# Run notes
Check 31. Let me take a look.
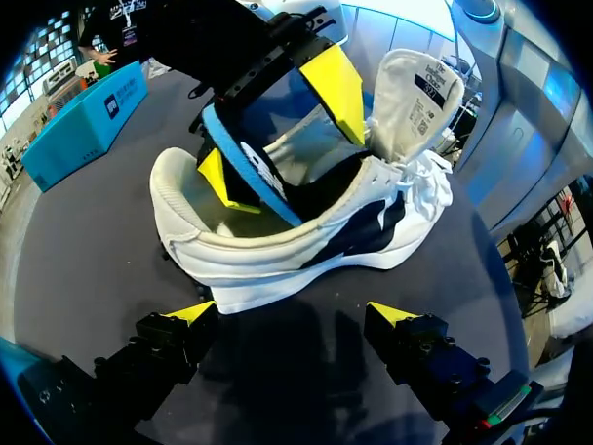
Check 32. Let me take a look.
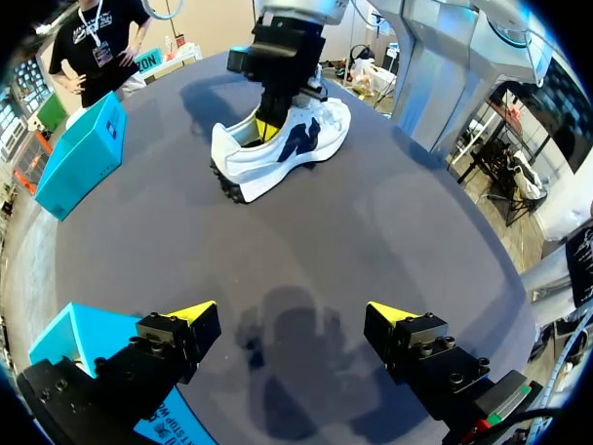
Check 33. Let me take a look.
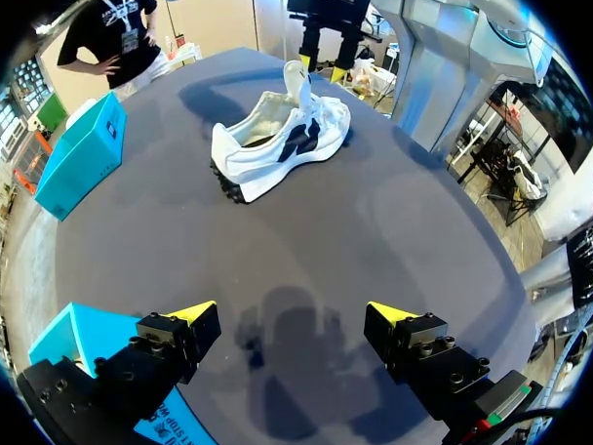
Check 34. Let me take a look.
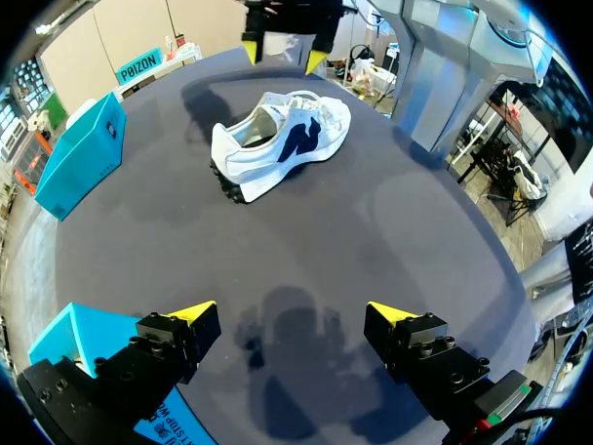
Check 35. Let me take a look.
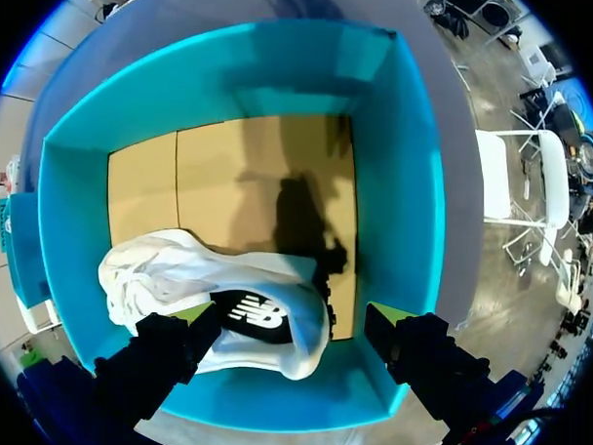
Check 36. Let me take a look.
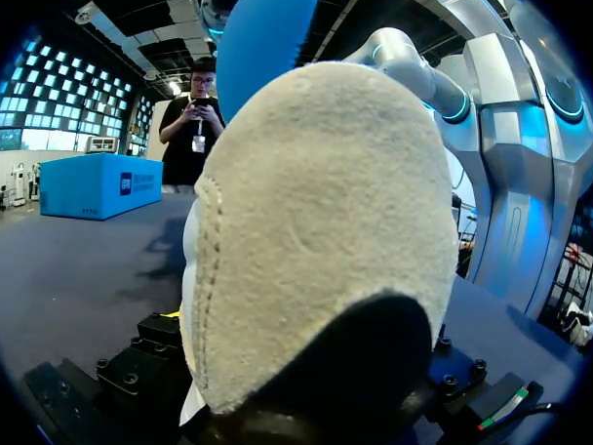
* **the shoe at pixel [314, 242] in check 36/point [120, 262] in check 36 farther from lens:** point [120, 262] in check 36
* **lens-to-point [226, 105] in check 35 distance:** 18 cm
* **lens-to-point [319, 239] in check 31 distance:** 11 cm
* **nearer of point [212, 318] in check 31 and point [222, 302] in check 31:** point [212, 318] in check 31
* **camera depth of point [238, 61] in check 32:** 15 cm
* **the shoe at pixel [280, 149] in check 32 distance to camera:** 28 cm
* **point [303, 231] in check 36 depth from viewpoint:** 4 cm
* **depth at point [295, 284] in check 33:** 26 cm
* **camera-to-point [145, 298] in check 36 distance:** 13 cm
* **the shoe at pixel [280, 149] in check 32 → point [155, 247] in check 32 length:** 25 cm
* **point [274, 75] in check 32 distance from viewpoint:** 18 cm
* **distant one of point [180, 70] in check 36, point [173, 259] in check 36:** point [180, 70] in check 36
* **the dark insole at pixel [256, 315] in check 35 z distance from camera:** 18 cm
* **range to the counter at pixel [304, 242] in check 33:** 29 cm
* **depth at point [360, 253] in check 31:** 15 cm
